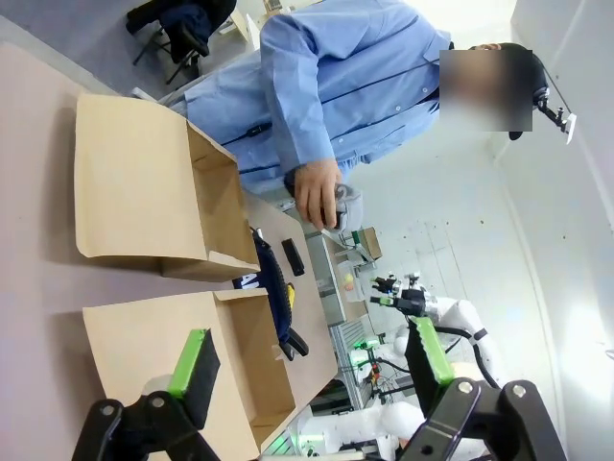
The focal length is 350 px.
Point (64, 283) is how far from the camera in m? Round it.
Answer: 0.3m
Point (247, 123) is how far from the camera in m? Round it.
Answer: 0.7m
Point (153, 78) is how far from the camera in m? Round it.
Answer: 2.0m
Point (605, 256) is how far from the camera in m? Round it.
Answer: 1.9m
